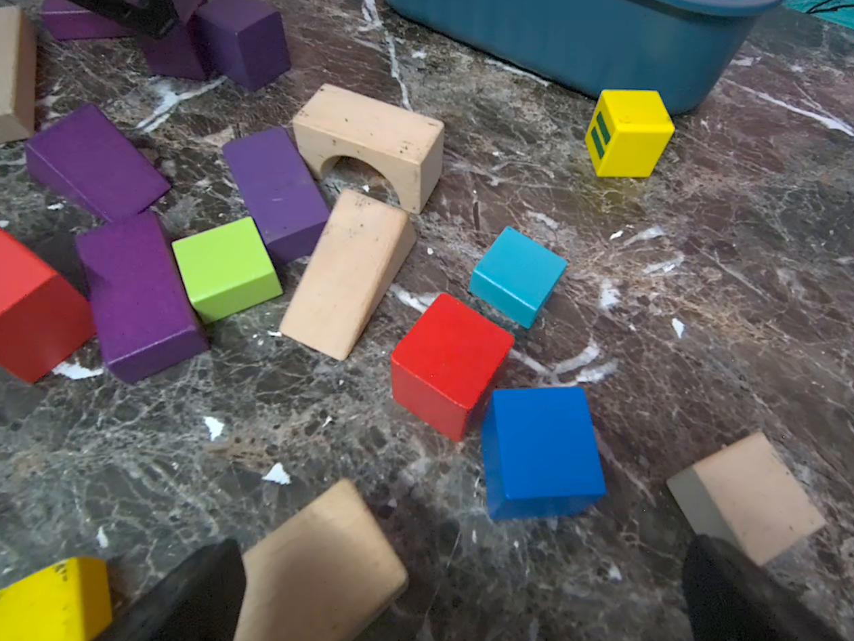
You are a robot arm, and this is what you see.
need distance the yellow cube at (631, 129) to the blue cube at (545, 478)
roughly 16.0 centimetres

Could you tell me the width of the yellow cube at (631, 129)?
Maybe 4.0 centimetres.

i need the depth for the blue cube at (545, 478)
Depth: 12.6 centimetres.

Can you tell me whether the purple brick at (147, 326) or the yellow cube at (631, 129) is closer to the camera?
The closer one is the purple brick.

